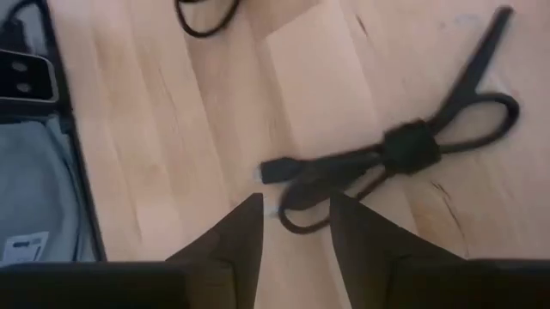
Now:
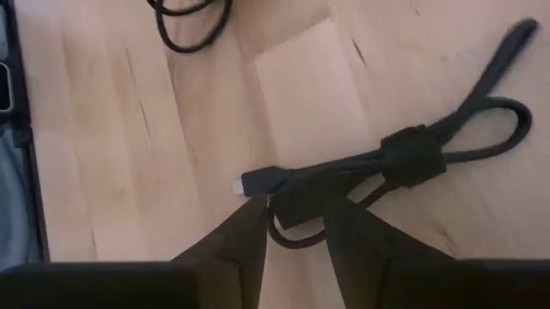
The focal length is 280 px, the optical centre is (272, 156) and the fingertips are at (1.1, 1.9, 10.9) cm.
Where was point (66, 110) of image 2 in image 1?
[102, 97]
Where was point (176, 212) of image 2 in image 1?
[205, 190]
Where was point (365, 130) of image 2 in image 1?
[371, 108]
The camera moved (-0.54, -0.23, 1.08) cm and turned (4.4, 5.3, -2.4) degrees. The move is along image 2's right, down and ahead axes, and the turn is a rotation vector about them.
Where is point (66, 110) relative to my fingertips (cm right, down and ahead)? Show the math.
Match in image 1: (102, 97)
Lens distortion: small
Without the rotation = (102, 97) rotated by (-4.4, -5.3, 2.4) degrees = (70, 108)
Parallax in x = 70 - 66 = 4 px, too small to triangulate
Depth ≈ 20.1 cm
Right of the camera ≈ -15.0 cm
Down from the camera ≈ -3.3 cm
Offset = (right, down, depth) - fingertips = (-15.0, -3.3, 20.1) - (1.1, 1.9, 10.9) = (-16.1, -5.2, 9.2) cm
Between the fingers? no
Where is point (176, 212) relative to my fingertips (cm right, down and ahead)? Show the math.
Match in image 1: (205, 190)
Lens distortion: small
Without the rotation = (205, 190) rotated by (-4.4, -5.3, 2.4) degrees = (174, 210)
Parallax in x = 174 - 176 = -2 px, too small to triangulate
Depth ≈ 15.2 cm
Right of the camera = (x - centre x) * depth / focal length = (176 - 272) * 15.2 / 280 = -5.2 cm
Down from the camera = (y - centre y) * depth / focal length = (212 - 156) * 15.2 / 280 = 3.0 cm
Offset = (right, down, depth) - fingertips = (-5.2, 3.0, 15.2) - (1.1, 1.9, 10.9) = (-6.3, 1.1, 4.3) cm
Between the fingers? no
